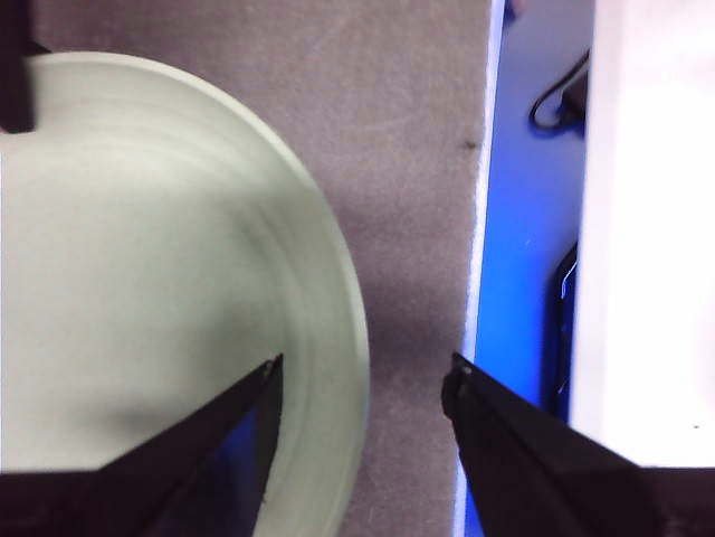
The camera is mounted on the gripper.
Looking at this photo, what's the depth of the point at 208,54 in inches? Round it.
About 13 in.

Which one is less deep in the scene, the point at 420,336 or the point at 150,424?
Going with the point at 150,424.

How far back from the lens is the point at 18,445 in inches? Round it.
Looks like 7 in.

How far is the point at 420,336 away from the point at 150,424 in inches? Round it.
About 5 in, straight-line.

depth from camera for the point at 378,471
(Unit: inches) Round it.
Roughly 10 in from the viewpoint.

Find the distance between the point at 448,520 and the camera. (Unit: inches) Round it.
Roughly 10 in from the viewpoint.

